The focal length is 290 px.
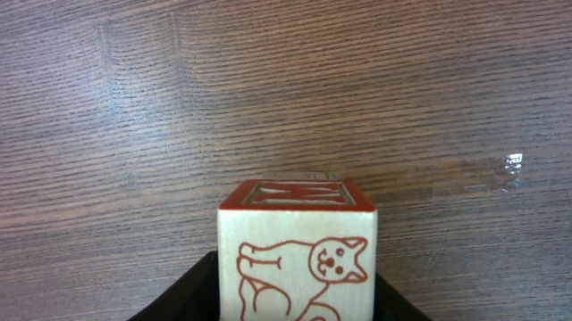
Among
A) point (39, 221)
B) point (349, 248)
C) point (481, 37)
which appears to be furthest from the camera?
point (39, 221)

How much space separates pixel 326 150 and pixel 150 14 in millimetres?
109

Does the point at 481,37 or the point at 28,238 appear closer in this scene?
the point at 481,37

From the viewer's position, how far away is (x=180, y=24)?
0.141 metres

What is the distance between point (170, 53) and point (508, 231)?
0.190 m

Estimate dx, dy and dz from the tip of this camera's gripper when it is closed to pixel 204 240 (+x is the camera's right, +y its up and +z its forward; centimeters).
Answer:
(-4.2, -0.8, 5.8)

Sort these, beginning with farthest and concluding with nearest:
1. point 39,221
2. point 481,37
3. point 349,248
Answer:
point 39,221, point 481,37, point 349,248

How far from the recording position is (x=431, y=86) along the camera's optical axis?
137 millimetres

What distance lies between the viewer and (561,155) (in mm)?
138

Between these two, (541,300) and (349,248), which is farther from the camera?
(541,300)

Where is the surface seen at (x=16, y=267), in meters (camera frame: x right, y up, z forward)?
(-0.149, -0.060, 0.161)

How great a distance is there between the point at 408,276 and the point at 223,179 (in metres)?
0.108

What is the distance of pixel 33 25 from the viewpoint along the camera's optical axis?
14.5cm

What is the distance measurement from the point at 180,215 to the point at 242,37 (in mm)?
96

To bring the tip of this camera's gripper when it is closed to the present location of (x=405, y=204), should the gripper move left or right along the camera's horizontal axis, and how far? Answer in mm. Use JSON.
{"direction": "right", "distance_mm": 61}

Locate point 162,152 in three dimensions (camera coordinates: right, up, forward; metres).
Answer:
(-0.062, 0.003, 0.149)

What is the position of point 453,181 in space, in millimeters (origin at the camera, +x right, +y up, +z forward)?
(84, -11, 142)

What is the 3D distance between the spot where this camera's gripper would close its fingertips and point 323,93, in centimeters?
8.4

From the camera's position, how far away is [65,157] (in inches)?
5.98

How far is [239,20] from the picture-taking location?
0.139m

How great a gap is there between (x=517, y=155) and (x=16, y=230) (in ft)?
0.868

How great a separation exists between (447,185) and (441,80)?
0.051 m

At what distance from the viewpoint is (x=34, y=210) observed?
156 millimetres

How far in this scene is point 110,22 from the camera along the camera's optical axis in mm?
142

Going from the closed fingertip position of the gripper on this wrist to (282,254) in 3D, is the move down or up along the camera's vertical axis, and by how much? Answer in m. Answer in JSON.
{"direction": "up", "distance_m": 0.016}

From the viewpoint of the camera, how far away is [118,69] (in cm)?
14.5

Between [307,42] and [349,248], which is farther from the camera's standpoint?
[307,42]
